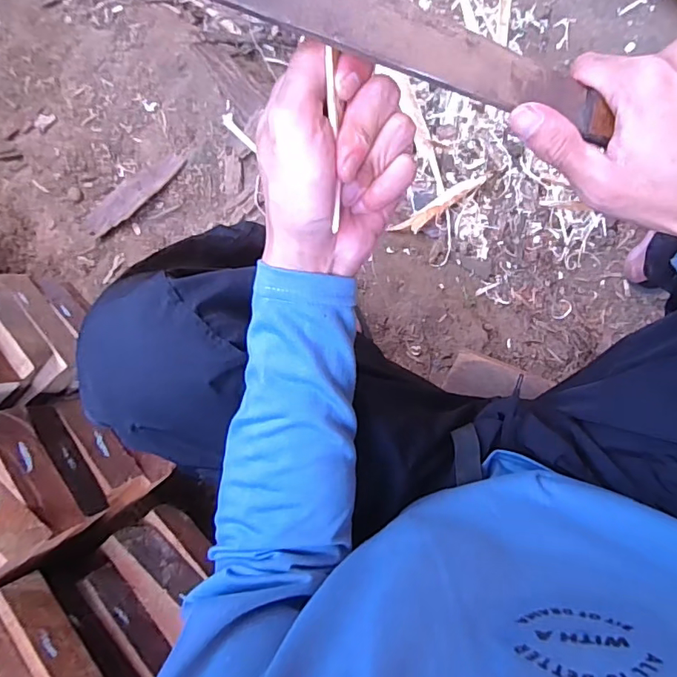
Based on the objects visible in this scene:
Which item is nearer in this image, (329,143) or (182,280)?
(329,143)

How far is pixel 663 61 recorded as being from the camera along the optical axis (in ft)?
0.745

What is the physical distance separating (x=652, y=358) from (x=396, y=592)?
0.313 meters

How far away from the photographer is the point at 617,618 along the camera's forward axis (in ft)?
0.816

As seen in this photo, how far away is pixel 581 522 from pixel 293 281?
27.3 cm

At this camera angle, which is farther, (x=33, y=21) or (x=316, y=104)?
(x=33, y=21)

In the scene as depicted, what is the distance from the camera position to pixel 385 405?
406mm

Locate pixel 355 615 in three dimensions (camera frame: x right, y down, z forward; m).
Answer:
(0.011, 0.149, 0.267)

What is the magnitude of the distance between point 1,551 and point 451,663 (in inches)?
14.54

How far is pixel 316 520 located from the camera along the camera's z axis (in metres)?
0.332

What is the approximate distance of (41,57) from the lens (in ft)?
3.141

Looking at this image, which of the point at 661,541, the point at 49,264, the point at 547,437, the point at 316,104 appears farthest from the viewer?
the point at 49,264

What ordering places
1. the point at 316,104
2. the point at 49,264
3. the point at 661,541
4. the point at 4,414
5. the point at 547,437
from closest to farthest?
1. the point at 316,104
2. the point at 661,541
3. the point at 547,437
4. the point at 4,414
5. the point at 49,264

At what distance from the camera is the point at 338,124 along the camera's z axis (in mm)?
261

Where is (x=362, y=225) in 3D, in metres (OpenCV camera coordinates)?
(0.016, -0.065, 0.291)

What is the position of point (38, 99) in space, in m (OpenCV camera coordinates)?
(-0.492, -0.401, 0.942)

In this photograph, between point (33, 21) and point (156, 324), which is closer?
point (156, 324)

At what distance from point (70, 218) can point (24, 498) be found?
1.875 ft

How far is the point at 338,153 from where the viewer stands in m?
0.256

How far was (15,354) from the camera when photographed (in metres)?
0.521

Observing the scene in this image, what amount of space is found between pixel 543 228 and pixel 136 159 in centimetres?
67.8

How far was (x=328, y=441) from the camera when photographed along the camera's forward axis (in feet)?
1.069

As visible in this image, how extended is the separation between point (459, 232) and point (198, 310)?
578mm
